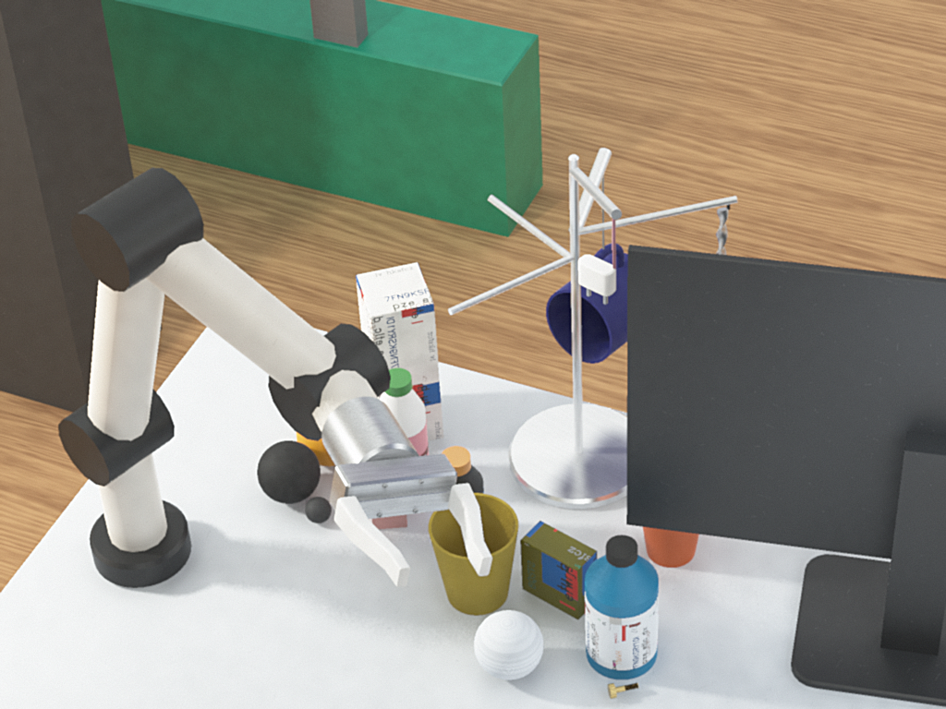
<question>camera to the bolt near (620, 689) distance pls
I need it in m. Round it.</question>
<answer>The depth is 2.1 m.</answer>
<question>distance camera the box near (405, 331)
I need it in m. Round it.</question>
<answer>It's 2.3 m away.</answer>
<question>From where the camera stands, is point (25, 352) or the cup near (459, 569) closer?</question>
<answer>The cup near (459, 569).</answer>
